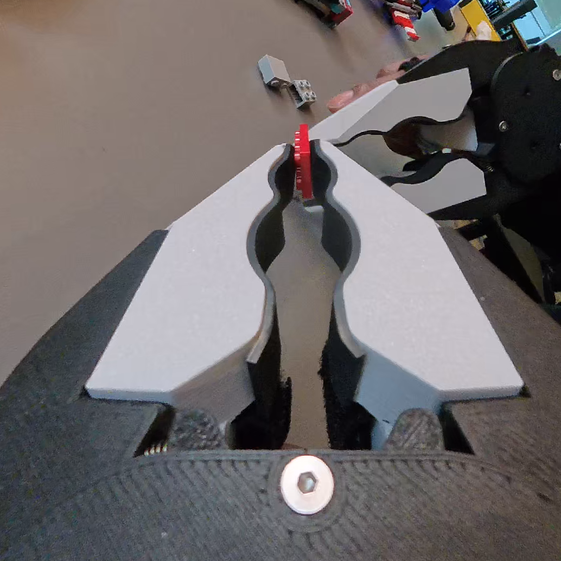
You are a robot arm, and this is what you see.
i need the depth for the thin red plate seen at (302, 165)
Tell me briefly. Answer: Around 132 mm.
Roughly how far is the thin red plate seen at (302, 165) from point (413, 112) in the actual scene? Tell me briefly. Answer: Around 111 mm, point to point.
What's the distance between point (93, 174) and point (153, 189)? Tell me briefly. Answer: Just about 23 mm.
